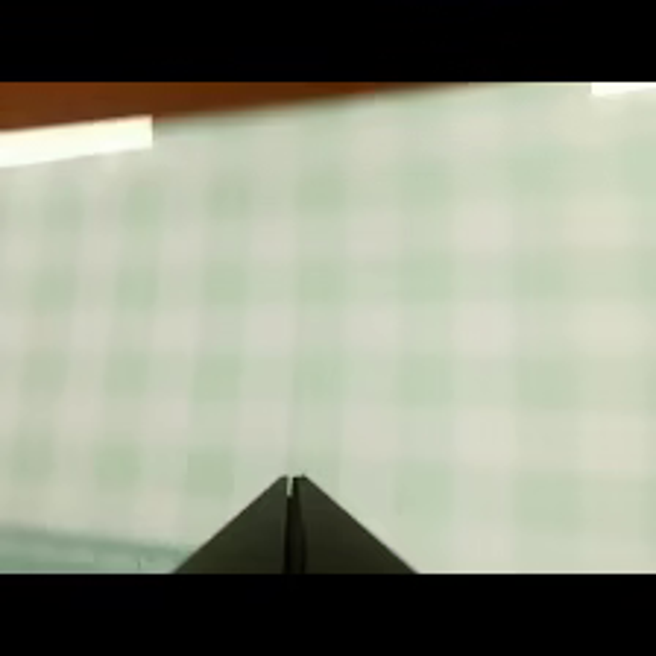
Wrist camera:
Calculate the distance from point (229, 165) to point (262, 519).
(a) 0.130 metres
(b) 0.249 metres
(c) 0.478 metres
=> (c)
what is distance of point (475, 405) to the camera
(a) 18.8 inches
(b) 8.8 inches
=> (a)
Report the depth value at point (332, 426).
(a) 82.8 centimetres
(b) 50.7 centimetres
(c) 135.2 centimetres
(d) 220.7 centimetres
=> (b)
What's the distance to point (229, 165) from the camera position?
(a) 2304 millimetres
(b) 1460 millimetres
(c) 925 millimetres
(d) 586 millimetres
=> (d)
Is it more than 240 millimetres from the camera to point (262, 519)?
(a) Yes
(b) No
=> (b)
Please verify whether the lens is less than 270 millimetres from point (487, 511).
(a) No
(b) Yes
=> (a)
